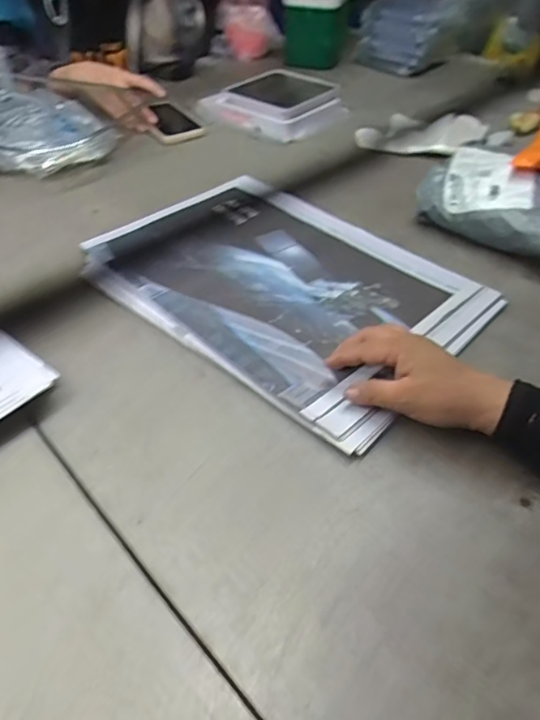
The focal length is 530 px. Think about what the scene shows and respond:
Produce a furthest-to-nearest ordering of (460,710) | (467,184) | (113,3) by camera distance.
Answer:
(113,3), (467,184), (460,710)

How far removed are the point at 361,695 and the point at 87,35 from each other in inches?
56.24

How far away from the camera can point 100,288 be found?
605mm

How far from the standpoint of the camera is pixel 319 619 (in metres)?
0.35

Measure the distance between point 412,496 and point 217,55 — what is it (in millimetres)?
1110

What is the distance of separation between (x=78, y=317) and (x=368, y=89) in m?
0.91

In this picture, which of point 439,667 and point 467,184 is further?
point 467,184

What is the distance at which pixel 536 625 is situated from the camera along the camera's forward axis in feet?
1.12

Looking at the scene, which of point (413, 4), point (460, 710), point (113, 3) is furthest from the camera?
point (113, 3)

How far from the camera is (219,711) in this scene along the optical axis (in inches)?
12.55

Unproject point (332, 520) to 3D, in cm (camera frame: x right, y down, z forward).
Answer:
(4.7, 12.1, 40.0)

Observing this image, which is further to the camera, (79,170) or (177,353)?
(79,170)

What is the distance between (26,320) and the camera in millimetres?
584

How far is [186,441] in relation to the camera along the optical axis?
18.08 inches

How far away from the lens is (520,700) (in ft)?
1.03

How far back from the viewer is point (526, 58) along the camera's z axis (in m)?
1.07

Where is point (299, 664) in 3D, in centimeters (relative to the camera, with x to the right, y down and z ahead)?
(1.9, 19.2, 33.5)

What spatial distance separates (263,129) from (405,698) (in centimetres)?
84.6

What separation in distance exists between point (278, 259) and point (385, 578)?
0.40m

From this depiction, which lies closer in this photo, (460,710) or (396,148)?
(460,710)

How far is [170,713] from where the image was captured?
1.042 ft

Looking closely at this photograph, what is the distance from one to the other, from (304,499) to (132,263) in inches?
14.45

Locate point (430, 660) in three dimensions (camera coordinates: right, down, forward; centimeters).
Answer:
(10.0, 18.7, 33.0)
